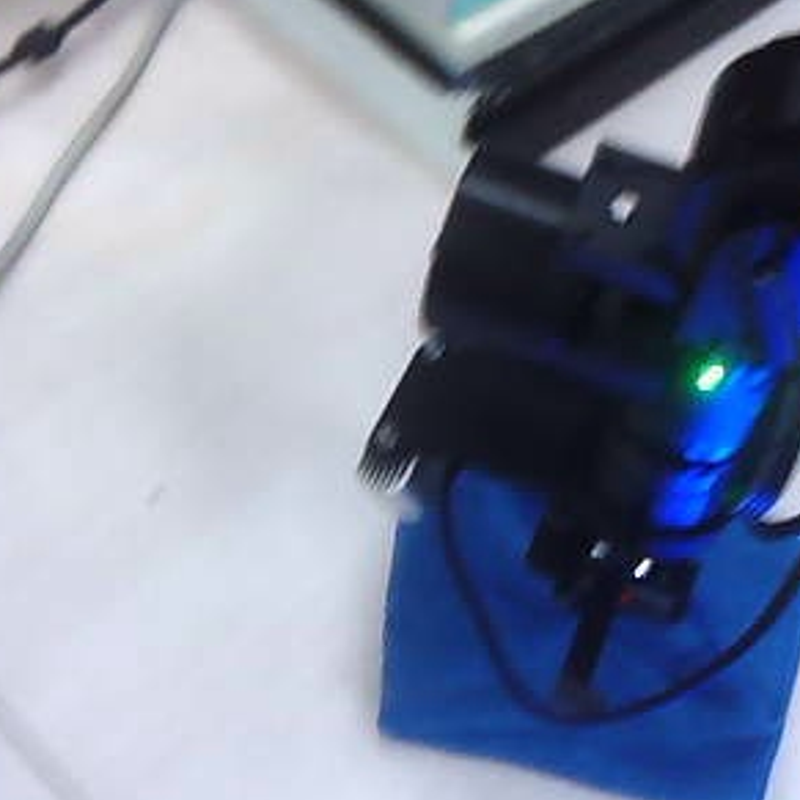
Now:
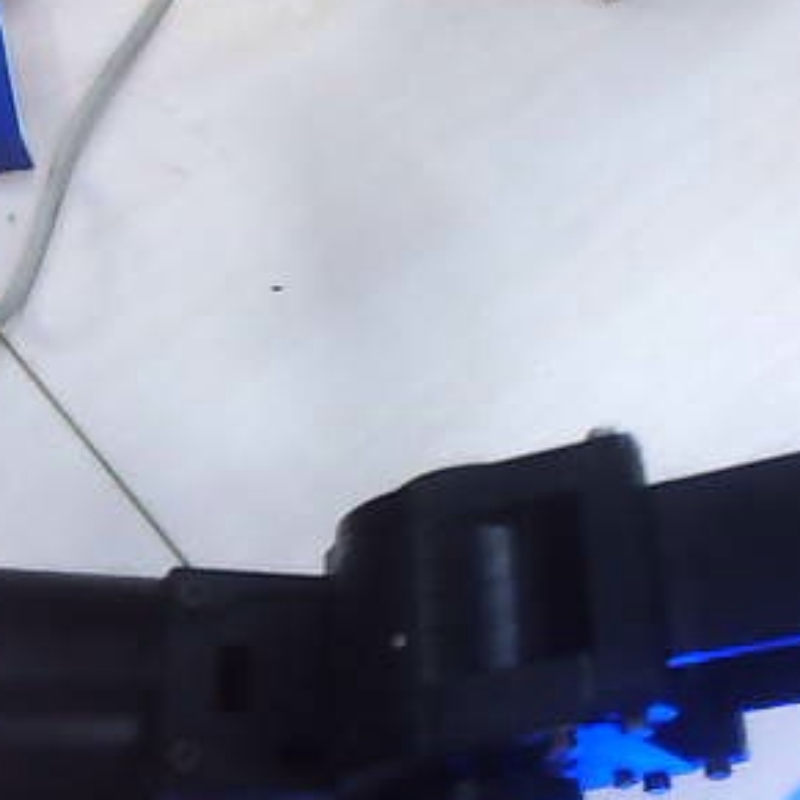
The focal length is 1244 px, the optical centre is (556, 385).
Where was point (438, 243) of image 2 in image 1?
[316, 442]
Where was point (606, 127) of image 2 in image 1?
hidden
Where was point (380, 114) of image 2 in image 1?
[256, 317]
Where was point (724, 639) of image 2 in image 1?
moved
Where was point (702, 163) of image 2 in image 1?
hidden
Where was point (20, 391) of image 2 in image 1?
out of view
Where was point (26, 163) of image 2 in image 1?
out of view
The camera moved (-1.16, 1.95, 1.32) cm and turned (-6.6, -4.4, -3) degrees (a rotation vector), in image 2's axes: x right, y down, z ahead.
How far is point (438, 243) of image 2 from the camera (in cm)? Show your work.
Match in image 1: (316, 442)
Lens distortion: small
Without the rotation = (316, 442) rotated by (6.6, 4.4, 3) degrees = (415, 289)
Disparity in y = 289 - 243 = 46 px
Pixels from centre = 289 - 385 = -96 px
Depth = (focal length * move down - pixels from centre * move ahead) / disparity = (1244 * 1.95 - (-96) * 1.32) / 46 = (2425.8 - (-126.72)) / 46 = 2552.52 / 46 = 55.5 cm
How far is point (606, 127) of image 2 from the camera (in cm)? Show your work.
Match in image 1: hidden, so can't triangulate
Estimated depth ~ 58.8 cm
